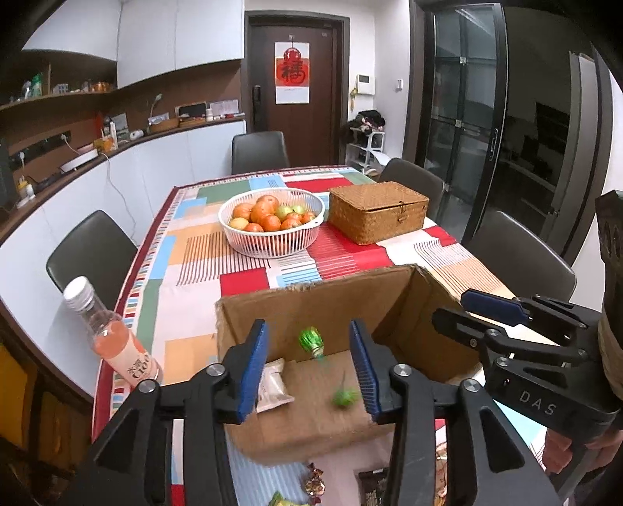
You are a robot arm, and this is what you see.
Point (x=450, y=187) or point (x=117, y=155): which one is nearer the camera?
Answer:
point (x=117, y=155)
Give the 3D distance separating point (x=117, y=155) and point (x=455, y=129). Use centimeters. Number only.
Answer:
227.6
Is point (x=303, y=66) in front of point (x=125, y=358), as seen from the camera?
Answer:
no
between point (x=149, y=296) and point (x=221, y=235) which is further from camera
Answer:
point (x=221, y=235)
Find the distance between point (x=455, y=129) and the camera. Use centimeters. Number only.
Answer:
125.3
